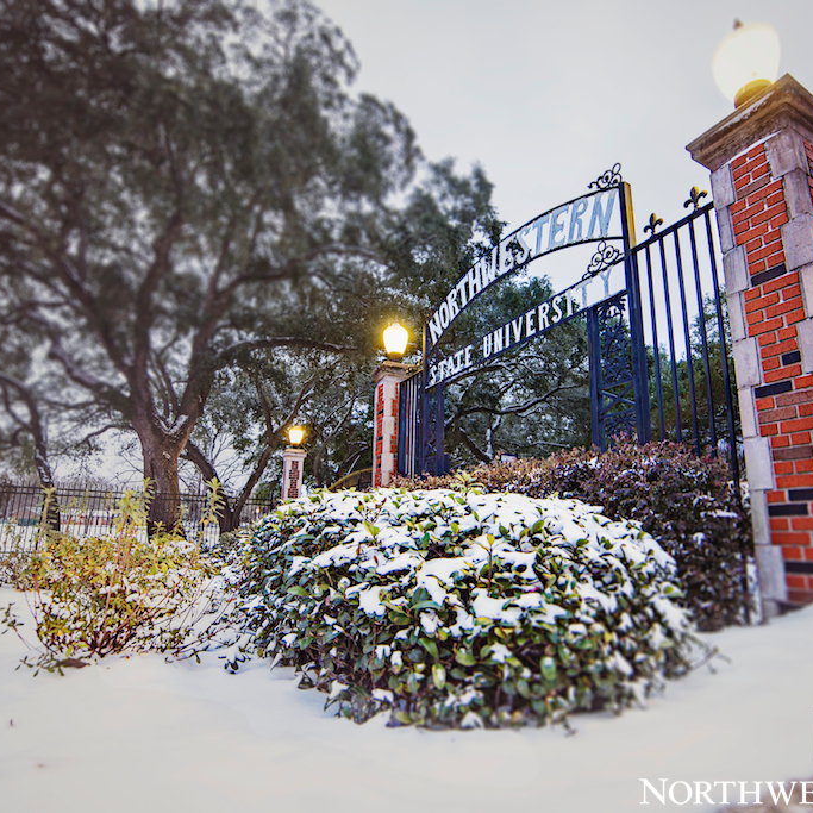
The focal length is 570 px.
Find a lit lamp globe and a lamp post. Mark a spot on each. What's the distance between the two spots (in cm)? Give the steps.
Lit lamp globe: at (746, 61), depth ≈ 261.6 cm
Lamp post: at (800, 342), depth ≈ 249.7 cm
Offset across the image ≈ 130.3 cm
Depth offset = 261.6 - 249.7 = 11.9 cm
Total distance = √(offset across the image² + depth offset²) = √(130.3² + 11.9²) = 130.8 cm
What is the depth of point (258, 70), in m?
2.254
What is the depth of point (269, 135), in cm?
223.7
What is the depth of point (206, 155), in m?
2.129
